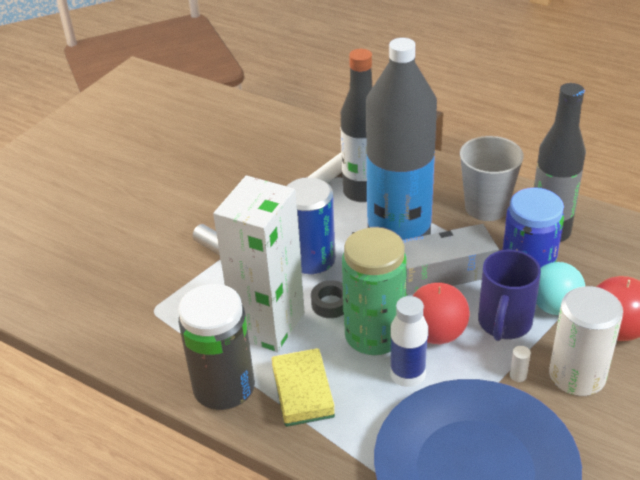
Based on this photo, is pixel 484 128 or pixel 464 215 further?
pixel 484 128

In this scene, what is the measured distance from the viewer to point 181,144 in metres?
1.50

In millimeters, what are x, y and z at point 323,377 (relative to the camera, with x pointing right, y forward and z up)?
(4, 1088, -162)

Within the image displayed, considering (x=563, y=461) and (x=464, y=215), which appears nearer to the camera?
(x=563, y=461)

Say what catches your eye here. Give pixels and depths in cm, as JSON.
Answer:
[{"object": "bottle", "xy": [356, 126], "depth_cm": 127.7}]

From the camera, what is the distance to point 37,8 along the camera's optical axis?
12.534 ft

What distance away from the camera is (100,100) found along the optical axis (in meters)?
1.61

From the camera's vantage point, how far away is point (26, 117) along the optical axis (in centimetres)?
328.0

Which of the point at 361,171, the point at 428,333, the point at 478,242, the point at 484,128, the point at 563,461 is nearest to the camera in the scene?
the point at 563,461

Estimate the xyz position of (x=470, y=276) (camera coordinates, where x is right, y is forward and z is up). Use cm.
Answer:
(19.9, 122.2, -4.8)

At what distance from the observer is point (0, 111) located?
3.32m

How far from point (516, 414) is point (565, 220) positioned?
1.062 ft

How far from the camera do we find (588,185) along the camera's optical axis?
9.373 feet

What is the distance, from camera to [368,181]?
1212 mm

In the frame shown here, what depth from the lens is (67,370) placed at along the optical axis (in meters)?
1.17

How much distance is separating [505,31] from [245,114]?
2282 mm

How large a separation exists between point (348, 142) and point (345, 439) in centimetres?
44.3

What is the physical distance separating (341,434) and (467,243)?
0.32 meters
